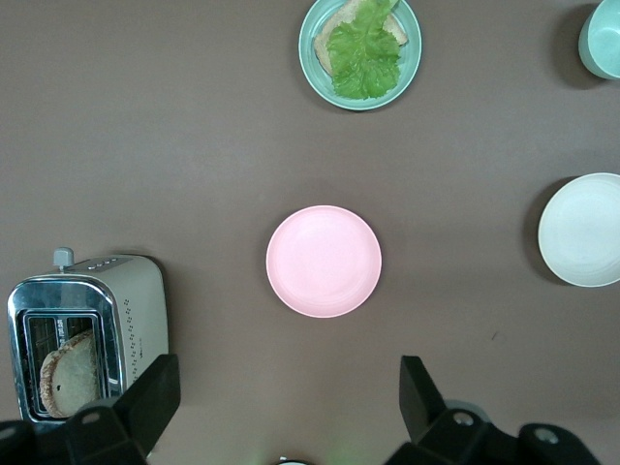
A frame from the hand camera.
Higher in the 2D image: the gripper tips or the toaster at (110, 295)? the toaster at (110, 295)
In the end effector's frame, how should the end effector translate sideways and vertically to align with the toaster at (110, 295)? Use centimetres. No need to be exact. left 27 centimetres / down 5 centimetres
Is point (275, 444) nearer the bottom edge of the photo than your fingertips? yes
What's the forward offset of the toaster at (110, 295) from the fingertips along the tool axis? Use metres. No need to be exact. about 0.34 metres
